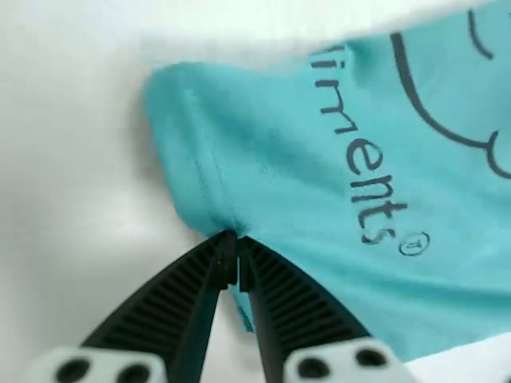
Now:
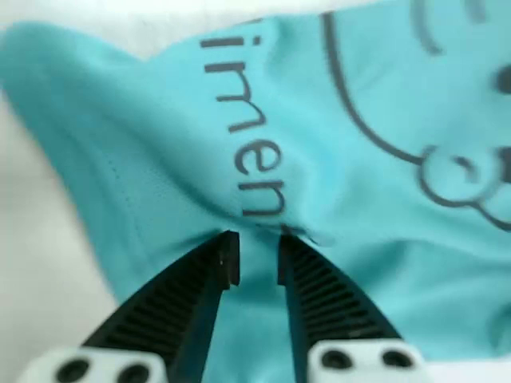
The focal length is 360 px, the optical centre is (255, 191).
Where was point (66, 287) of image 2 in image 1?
hidden
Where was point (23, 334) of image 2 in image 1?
hidden
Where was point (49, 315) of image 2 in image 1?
hidden
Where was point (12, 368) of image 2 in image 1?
hidden
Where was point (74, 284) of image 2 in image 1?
hidden
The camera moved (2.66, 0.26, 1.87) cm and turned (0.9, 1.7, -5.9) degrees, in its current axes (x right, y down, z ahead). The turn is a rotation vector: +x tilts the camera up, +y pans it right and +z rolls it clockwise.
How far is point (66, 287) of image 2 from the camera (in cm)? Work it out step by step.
Match in image 1: hidden, so can't triangulate
Depth by eye ≈ 15.4 cm
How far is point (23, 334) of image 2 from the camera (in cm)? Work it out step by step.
Match in image 1: hidden, so can't triangulate
Depth by eye ≈ 16.8 cm
